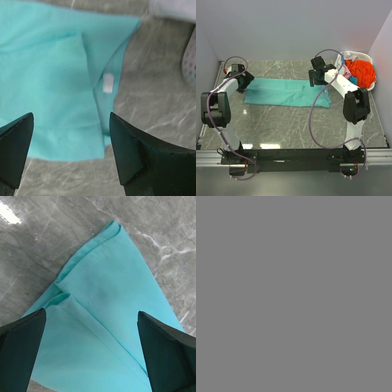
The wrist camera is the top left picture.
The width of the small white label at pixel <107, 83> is 1.6 centimeters.
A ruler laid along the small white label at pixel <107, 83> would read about 3.1 centimeters.
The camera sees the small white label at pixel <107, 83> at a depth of 24.1 centimeters.
